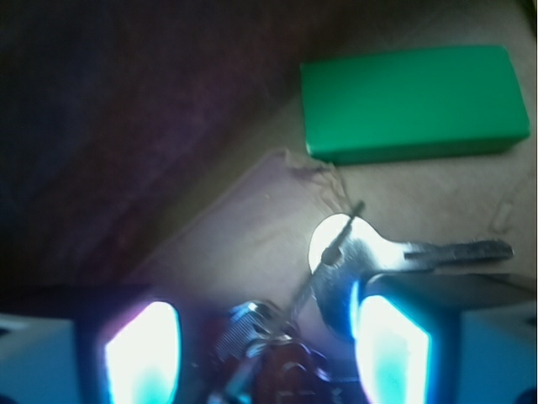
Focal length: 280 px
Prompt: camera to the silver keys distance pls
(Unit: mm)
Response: 76 mm

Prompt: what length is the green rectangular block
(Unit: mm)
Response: 60 mm

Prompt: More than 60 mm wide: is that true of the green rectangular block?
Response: no

